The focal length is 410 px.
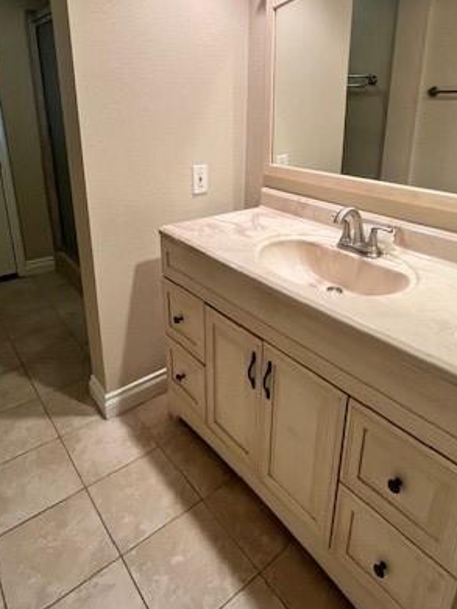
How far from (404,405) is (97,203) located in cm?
119

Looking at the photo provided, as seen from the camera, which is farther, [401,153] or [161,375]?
[161,375]

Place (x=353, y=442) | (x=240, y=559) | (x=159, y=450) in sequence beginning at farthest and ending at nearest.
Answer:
(x=159, y=450) → (x=240, y=559) → (x=353, y=442)

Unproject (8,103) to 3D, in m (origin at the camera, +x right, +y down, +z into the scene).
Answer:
(-1.48, -1.37, 2.60)

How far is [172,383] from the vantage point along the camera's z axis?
5.66 ft

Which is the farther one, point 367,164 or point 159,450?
point 159,450

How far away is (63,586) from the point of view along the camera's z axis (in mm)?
1312

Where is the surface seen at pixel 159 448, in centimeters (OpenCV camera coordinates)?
(-26, 54, 172)

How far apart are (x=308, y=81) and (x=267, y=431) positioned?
1.27 meters

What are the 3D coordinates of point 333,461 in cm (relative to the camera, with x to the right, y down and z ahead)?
(26, 36, 106)

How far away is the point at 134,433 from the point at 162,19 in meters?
1.62

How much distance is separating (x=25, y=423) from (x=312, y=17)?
6.56 ft

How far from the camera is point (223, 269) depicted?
46.9 inches

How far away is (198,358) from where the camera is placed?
1484 mm

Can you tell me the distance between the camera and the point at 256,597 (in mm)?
1274

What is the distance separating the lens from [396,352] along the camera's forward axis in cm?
79

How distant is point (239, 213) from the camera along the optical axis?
1623 mm

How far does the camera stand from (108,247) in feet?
5.18

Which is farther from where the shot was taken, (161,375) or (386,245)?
(161,375)

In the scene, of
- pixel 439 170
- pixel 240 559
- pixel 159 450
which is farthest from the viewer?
pixel 159 450

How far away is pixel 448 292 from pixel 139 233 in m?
1.13

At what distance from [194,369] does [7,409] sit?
0.96 metres

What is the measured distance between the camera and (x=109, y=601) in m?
1.27
